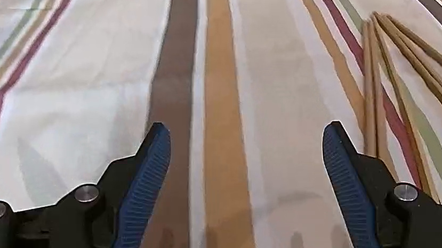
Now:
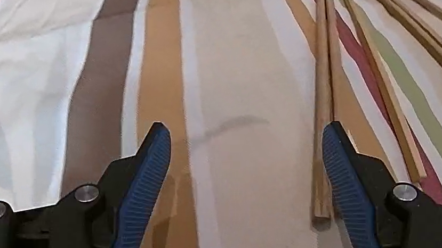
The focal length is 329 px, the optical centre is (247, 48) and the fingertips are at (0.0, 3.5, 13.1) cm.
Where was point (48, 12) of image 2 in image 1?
[101, 62]
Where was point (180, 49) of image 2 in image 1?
[240, 124]
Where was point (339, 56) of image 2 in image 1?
[384, 135]
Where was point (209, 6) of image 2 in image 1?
[264, 76]
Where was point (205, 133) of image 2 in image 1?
[266, 209]
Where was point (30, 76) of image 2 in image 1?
[90, 134]
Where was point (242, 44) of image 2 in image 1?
[298, 119]
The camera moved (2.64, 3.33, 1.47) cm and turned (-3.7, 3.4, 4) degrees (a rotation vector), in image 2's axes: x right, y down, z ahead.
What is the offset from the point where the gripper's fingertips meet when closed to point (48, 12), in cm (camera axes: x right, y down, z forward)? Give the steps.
Same point in image 1: (101, 62)
Lens distortion: too large to triangulate
Estimated depth ≈ 23.0 cm
Right of the camera ≈ -16.1 cm
Down from the camera ≈ -2.9 cm
From the fingertips = (right, down, depth) − fingertips = (-16.1, -2.9, 23.0) − (0.0, 3.5, 13.1) = (-16.1, -6.4, 9.9) cm
Between the fingers? no
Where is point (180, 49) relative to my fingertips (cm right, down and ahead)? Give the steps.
Same point in image 1: (240, 124)
Lens distortion: small
With the camera's turn undone = (240, 124) rotated by (3.7, -3.4, -4) degrees = (225, 103)
Disparity in y = 103 − 49 = 54 px
Pixels from centre = 103 − 48 = 55 px
Depth = (focal length × move down − pixels from centre × move ahead) / disparity = (329 × 3.33 − 55 × 1.47) / 54 = (1095.57 − 80.85) / 54 = 1014.72 / 54 = 18.8 cm
Right of the camera = (x − centre x) × depth / focal length = (180 − 247) × 18.8 / 329 = -3.8 cm
Down from the camera = (y − centre y) × depth / focal length = (49 − 48) × 18.8 / 329 = 0.1 cm
From the fingertips = (right, down, depth) − fingertips = (-3.8, 0.1, 18.8) − (0.0, 3.5, 13.1) = (-3.8, -3.4, 5.7) cm
Between the fingers? no
